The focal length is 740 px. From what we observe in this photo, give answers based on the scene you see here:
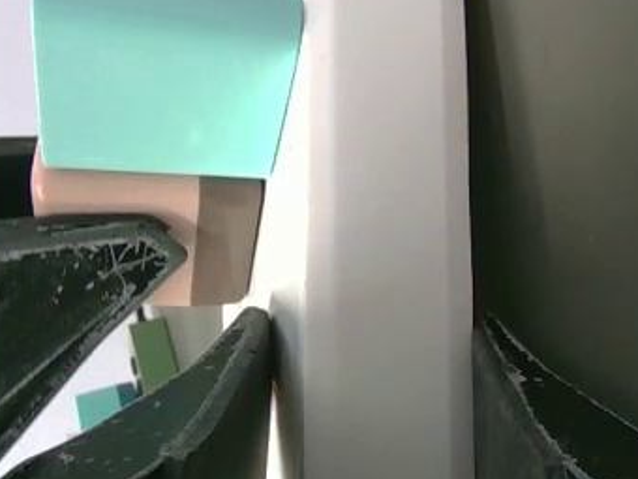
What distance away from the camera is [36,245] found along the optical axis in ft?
0.49

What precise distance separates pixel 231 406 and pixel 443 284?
4.5cm

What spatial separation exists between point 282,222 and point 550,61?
56mm

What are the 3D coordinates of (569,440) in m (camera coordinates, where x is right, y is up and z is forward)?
(0.028, -0.023, 0.081)

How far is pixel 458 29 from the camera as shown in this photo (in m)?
0.13

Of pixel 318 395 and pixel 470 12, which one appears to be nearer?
pixel 318 395

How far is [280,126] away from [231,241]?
0.04 meters

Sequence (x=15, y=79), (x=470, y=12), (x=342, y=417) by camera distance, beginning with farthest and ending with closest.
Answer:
(x=15, y=79), (x=470, y=12), (x=342, y=417)

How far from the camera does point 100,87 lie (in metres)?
0.13

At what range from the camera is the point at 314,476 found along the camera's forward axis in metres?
0.12

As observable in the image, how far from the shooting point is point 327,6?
12.8 centimetres

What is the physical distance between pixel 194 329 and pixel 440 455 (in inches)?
15.64

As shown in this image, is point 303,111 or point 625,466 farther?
point 303,111

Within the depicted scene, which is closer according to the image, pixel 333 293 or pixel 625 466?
pixel 625 466

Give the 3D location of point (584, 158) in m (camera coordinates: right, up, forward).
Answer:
(0.044, 0.013, 0.118)

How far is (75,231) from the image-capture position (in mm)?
151

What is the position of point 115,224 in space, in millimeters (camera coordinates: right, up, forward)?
(-41, 3, 153)

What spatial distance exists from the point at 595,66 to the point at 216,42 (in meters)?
0.06

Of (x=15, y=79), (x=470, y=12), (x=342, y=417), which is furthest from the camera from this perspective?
(x=15, y=79)

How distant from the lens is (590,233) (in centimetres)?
11.9

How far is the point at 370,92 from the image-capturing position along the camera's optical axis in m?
0.13

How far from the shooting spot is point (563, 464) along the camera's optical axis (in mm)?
72
